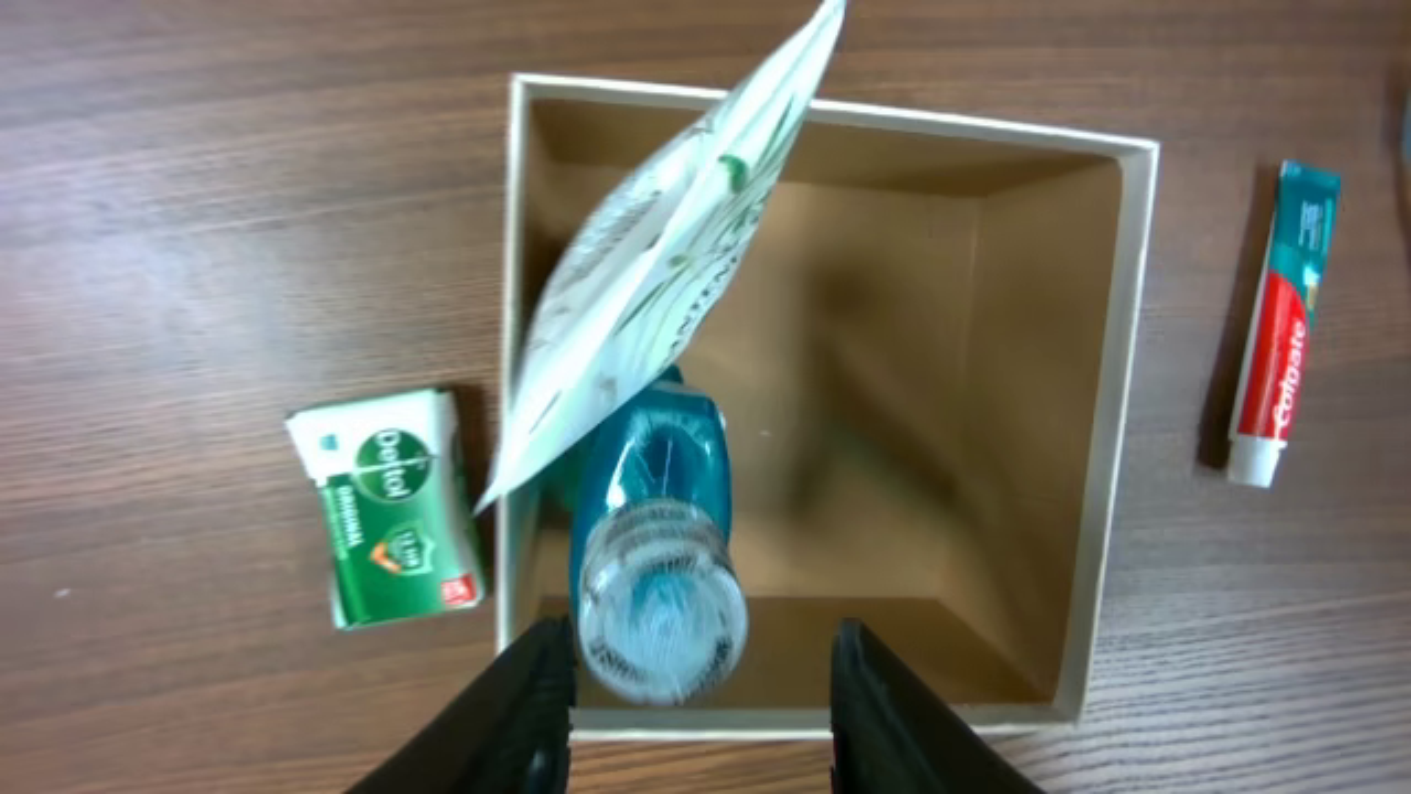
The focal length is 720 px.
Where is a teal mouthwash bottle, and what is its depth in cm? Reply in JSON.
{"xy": [658, 598], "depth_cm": 12.8}
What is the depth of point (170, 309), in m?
0.278
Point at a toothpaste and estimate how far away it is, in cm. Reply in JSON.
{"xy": [1306, 212], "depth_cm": 31.2}
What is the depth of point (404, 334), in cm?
28.8
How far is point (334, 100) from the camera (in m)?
0.275
